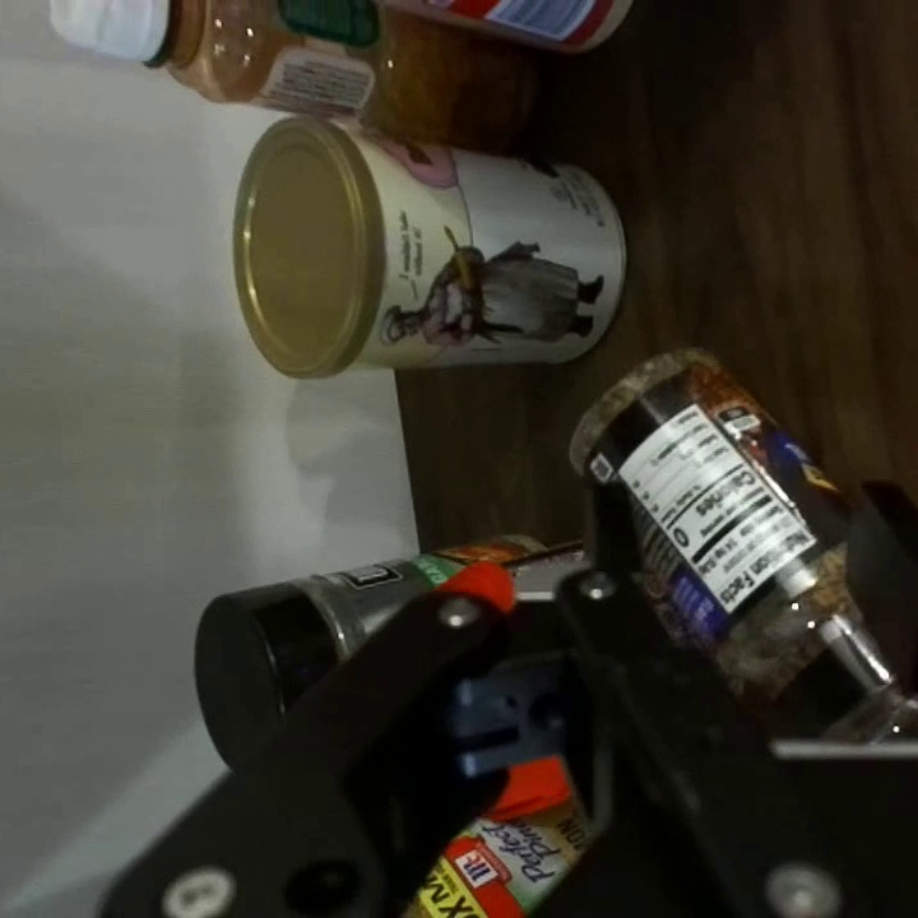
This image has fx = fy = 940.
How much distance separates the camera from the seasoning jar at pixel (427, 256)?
25 centimeters
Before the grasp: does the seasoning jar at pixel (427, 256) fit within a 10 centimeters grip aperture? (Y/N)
Y
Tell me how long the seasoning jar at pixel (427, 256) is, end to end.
12 centimeters
